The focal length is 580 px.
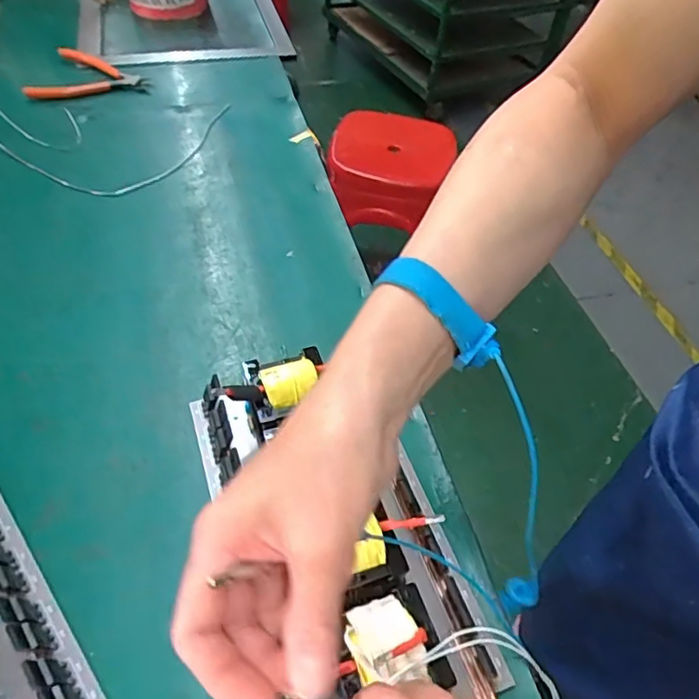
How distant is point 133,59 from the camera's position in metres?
0.81

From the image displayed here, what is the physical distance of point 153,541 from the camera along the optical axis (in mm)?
375

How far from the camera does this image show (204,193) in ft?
2.02

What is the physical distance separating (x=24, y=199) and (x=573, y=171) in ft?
1.74

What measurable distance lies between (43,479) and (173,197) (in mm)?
323

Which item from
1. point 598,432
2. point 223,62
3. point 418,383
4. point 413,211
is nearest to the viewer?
point 418,383

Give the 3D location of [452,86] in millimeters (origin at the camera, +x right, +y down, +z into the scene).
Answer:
(418, -1074, 2364)

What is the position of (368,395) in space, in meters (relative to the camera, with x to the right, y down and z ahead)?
(0.008, 0.019, 0.235)

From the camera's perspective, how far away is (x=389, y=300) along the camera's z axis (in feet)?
0.87

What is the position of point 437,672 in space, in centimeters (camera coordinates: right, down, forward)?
(4.5, 16.4, 29.5)

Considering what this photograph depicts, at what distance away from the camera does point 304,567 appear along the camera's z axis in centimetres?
21.6

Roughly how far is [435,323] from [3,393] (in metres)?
0.34

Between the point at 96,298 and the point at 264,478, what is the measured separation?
0.35 meters

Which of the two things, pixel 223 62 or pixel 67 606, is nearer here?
pixel 67 606

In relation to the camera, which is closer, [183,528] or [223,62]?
[183,528]

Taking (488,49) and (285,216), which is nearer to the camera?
(285,216)

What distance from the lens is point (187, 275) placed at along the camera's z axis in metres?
0.54

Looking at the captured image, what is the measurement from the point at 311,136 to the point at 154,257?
10.61 inches

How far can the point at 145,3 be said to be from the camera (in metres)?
0.89

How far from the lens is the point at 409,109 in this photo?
241.3cm

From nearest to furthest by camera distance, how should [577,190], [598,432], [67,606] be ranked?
[577,190] < [67,606] < [598,432]

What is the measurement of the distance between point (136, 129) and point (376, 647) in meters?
0.64

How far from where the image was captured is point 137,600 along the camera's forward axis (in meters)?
0.35
